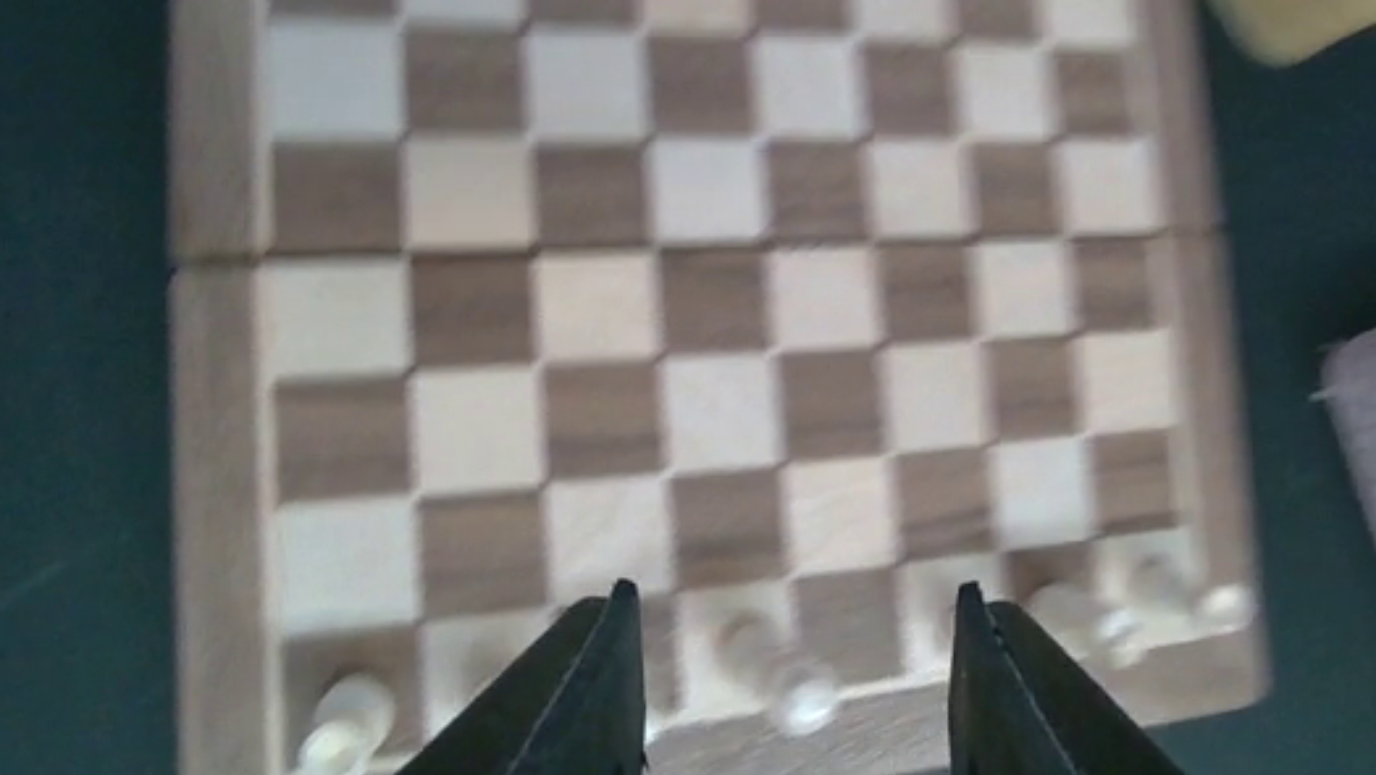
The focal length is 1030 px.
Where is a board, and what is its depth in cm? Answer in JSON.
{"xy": [694, 195], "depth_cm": 27.5}
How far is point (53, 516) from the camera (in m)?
0.245
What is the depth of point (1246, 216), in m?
0.357
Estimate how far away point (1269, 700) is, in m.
0.335
